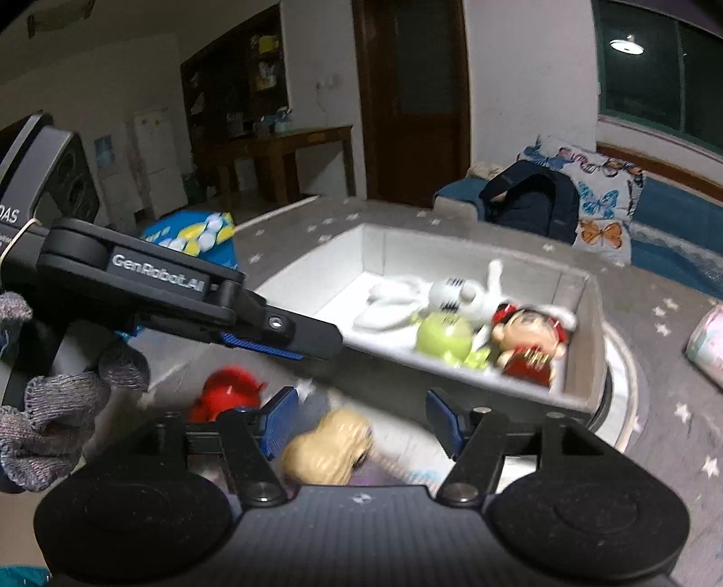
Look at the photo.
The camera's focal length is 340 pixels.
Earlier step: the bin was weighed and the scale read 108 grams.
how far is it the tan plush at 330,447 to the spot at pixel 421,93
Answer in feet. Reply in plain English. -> It comes to 8.2 feet.
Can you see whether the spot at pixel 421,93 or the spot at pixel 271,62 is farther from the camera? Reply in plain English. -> the spot at pixel 271,62
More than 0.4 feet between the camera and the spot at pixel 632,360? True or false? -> True
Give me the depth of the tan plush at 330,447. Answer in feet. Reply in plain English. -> Approximately 0.6 feet.
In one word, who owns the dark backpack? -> Unknown
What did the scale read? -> 108 grams
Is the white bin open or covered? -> The white bin is open at the top.
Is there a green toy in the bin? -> Yes, a green toy is in the bin.
